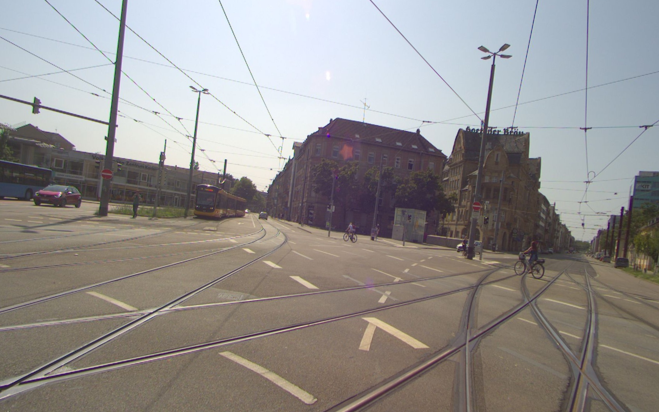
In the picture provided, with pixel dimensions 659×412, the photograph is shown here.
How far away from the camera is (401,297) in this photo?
8466 millimetres

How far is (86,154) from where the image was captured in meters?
65.0

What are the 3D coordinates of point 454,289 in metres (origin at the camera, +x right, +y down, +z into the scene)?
(3.66, 2.33, 10.95)

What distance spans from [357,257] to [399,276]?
4489 mm

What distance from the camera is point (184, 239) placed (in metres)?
15.8

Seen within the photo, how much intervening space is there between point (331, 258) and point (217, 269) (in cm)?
643

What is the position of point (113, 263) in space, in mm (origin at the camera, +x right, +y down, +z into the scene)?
(-4684, 1212, 8442)

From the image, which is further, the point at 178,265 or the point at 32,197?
the point at 32,197

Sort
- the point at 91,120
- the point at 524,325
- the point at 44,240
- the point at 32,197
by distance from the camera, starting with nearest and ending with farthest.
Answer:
the point at 524,325 → the point at 44,240 → the point at 91,120 → the point at 32,197

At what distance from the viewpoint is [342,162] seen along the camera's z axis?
67.7m

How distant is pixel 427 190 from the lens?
63.8 metres

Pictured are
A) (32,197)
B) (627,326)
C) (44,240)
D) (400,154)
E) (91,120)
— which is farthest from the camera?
(400,154)

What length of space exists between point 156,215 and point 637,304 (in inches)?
1143

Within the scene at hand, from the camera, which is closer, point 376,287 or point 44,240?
point 376,287

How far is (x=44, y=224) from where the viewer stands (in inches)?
584

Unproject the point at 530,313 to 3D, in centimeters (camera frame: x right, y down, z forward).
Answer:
(463, 236, 853)

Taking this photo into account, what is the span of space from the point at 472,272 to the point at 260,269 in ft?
35.9

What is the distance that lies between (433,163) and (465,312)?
66.4 meters

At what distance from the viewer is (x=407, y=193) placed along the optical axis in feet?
198

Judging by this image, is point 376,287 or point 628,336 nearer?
point 628,336

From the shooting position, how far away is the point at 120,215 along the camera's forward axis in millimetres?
25870

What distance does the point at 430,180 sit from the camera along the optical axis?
59294 millimetres

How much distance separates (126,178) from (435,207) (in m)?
53.9
